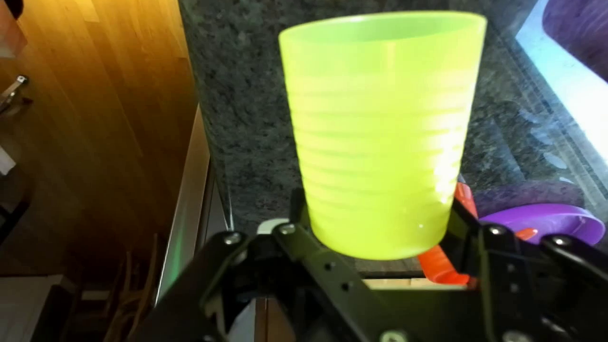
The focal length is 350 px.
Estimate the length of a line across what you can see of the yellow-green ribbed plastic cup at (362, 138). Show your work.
Real size ≈ 5.9 cm
Edges: (296, 144), (466, 129)
Apparent size = √((466 - 296)² + (144 - 129)²) = 171 px
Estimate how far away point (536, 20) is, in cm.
21.5
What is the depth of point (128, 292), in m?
2.447
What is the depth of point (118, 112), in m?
1.466
